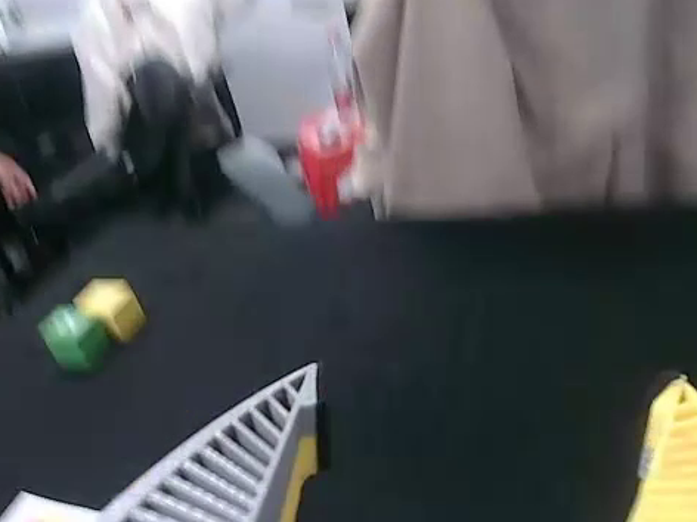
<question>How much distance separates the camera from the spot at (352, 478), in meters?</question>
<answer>Around 0.374 m.</answer>
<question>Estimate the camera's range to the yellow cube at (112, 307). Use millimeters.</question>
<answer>Maybe 581 mm.</answer>
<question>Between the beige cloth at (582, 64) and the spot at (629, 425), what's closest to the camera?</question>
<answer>Pretty sure it's the spot at (629, 425).</answer>
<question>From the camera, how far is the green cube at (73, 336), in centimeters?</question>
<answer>Looks like 55.7 cm.</answer>
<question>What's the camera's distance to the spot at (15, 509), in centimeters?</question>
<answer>Around 45.1 cm.</answer>
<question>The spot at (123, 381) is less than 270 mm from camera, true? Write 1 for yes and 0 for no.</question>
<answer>0</answer>
